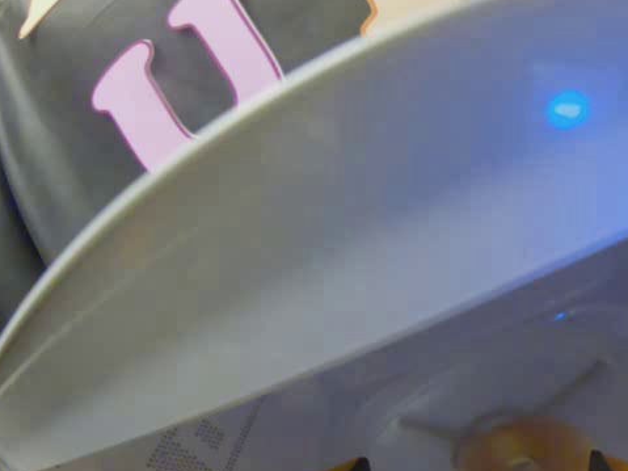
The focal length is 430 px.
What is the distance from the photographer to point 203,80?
506 mm

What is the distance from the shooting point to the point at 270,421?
0.273m

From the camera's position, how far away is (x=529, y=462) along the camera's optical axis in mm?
173

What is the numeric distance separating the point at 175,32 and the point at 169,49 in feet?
0.091

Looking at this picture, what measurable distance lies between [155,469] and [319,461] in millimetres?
132

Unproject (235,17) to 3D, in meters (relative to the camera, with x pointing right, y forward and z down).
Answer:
(-0.129, 0.463, -0.307)

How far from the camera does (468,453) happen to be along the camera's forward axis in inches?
8.12

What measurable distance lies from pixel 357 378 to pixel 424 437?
0.292 feet

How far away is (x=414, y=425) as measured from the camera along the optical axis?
0.253 m

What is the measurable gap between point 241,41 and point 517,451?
544 mm

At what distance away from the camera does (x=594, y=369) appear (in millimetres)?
207

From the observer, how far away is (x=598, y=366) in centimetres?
20.8

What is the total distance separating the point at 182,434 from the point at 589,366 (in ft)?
0.851

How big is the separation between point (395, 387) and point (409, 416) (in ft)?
0.116

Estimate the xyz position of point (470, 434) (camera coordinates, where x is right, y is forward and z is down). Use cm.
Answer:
(8.9, 21.9, 14.0)

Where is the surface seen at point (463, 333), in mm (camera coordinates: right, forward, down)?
(115, 306, 88)

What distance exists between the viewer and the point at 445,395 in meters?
0.263

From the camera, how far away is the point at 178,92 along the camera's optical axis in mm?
521
